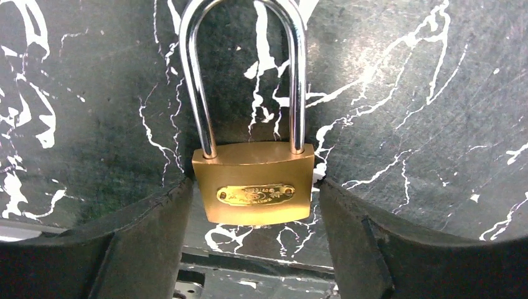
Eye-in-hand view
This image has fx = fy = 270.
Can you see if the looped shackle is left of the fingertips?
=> Yes.
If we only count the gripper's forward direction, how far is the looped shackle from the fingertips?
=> About 1.3 centimetres.
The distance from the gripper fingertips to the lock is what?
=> About 2.5 centimetres.
